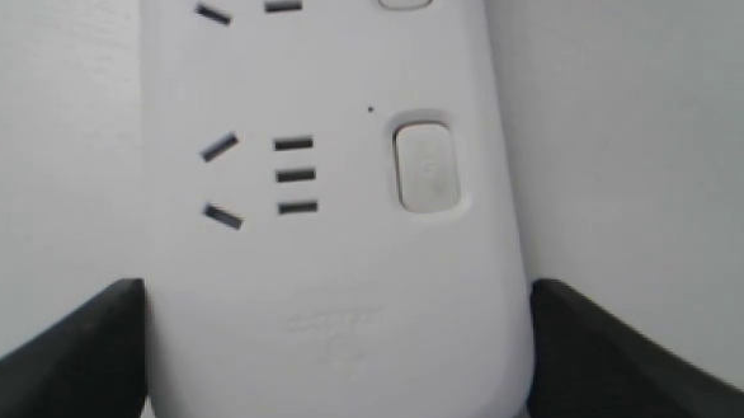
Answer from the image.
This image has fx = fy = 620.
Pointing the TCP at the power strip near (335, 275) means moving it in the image up.
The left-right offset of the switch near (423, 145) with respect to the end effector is 0.6 in right.
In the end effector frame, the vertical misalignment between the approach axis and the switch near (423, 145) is 1.5 in up.
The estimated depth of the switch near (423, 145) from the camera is 4.5 in.
